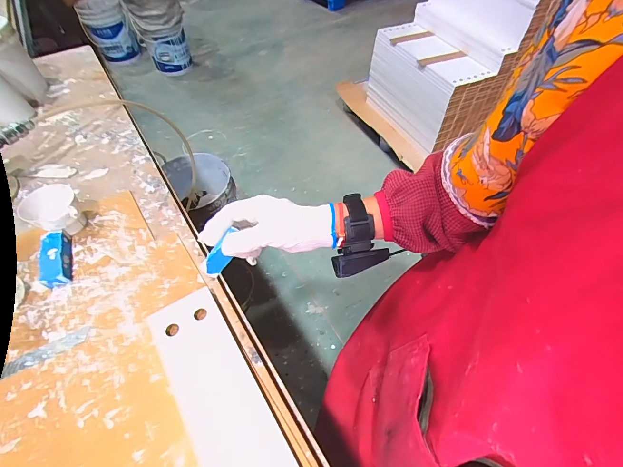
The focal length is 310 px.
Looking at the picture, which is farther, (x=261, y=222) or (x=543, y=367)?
(x=261, y=222)

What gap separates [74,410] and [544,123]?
45.3cm

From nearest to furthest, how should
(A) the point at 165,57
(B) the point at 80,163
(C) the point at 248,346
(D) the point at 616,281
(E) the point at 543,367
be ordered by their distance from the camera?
(D) the point at 616,281, (E) the point at 543,367, (C) the point at 248,346, (B) the point at 80,163, (A) the point at 165,57

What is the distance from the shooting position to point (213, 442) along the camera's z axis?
0.29 metres

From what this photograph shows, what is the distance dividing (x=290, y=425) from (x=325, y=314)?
894 millimetres

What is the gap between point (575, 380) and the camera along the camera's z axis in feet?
0.51

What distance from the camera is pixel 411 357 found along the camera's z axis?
0.33 metres

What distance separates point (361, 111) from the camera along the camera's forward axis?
1.72 meters

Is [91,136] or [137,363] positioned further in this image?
[91,136]

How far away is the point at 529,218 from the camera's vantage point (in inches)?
7.31

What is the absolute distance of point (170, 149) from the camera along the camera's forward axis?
1.93m

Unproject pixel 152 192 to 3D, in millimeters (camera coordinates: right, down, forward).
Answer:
(-250, -64, 483)

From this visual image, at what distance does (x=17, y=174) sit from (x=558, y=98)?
720 millimetres

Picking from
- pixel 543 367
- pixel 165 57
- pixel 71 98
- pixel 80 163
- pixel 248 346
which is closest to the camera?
pixel 543 367

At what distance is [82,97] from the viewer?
0.66 m

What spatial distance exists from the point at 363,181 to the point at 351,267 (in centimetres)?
125.8

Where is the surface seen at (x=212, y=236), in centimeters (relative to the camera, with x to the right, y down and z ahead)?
(-11.7, 0.3, 36.3)

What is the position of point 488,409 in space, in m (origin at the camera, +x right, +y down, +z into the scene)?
(0.109, 0.109, 0.189)

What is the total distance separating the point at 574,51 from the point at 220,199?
1026mm

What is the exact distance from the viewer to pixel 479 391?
0.637 ft

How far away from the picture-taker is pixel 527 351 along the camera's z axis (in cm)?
16.7

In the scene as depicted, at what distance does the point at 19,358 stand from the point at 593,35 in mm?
537

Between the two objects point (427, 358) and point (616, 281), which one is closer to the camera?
point (616, 281)
